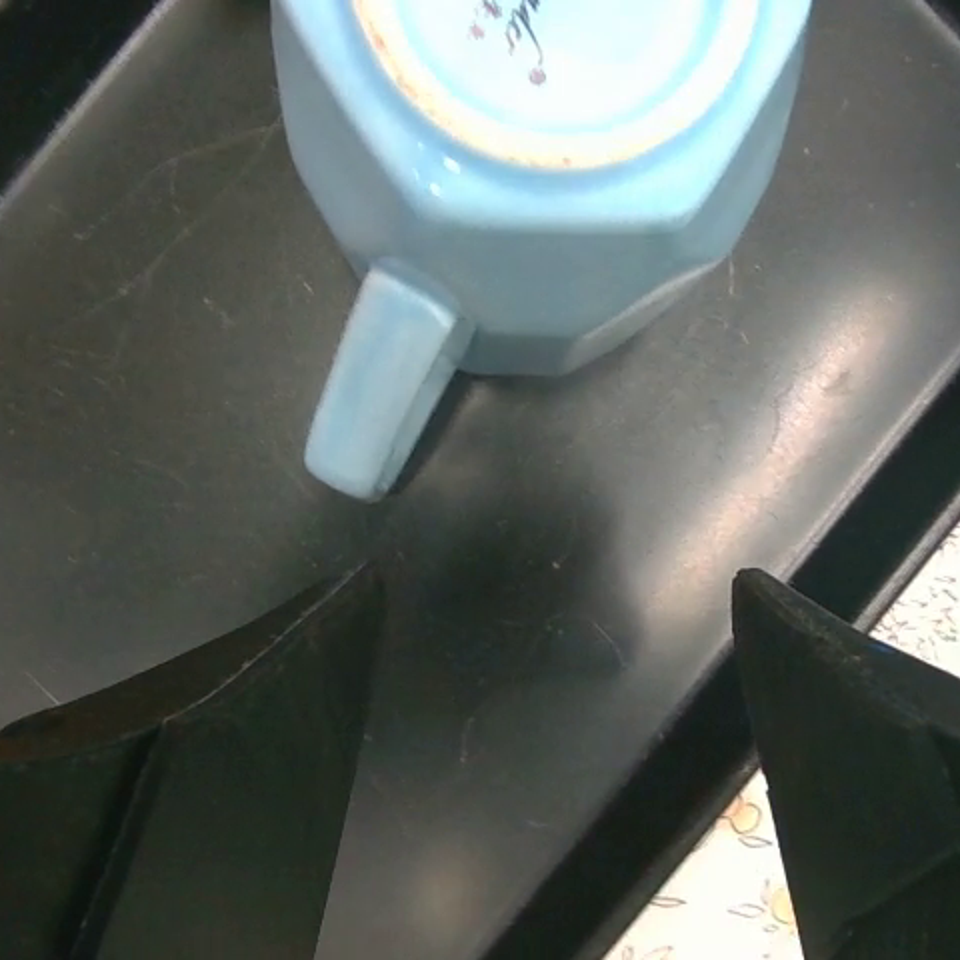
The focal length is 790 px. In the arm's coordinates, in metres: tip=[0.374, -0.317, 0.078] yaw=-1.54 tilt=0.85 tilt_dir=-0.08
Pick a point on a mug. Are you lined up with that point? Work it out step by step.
Mug: at (529, 169)
Spot straight below the gripper: (534, 550)
Offset right in the image ≈ -0.009 m
Offset up in the image ≈ 0.056 m
Image right, in the arm's axes = (cos(yaw), sin(yaw)) = (cos(-1.54), sin(-1.54)) = (0.031, -1.000)
Image up, in the arm's axes = (-sin(yaw), cos(yaw)) = (1.000, 0.031)
Move = offset right × image right + offset up × image up = -0.009 × (0.031, -1.000) + 0.056 × (1.000, 0.031) = (0.056, 0.011) m
Goal = tip + move = (0.374, -0.317) + (0.056, 0.011) = (0.430, -0.306) m
Distance to move = √(0.056² + 0.011²) = 0.057 m
Lined up (within 0.02 m)? 0.057 ≥ 0.02, so no
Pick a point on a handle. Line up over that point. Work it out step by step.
Handle: at (405, 345)
Spot straight below the gripper: (534, 550)
Offset right in the image ≈ -0.026 m
Offset up in the image ≈ 0.040 m
Image right, in the arm's axes = (cos(yaw), sin(yaw)) = (cos(-1.54), sin(-1.54)) = (0.031, -1.000)
Image up, in the arm's axes = (-sin(yaw), cos(yaw)) = (1.000, 0.031)
Move = offset right × image right + offset up × image up = -0.026 × (0.031, -1.000) + 0.040 × (1.000, 0.031) = (0.039, 0.027) m
Goal = tip + move = (0.374, -0.317) + (0.039, 0.027) = (0.413, -0.290) m
Distance to move = √(0.039² + 0.027²) = 0.047 m
Lined up before moving (within 0.02 m)? 0.047 ≥ 0.02, so no
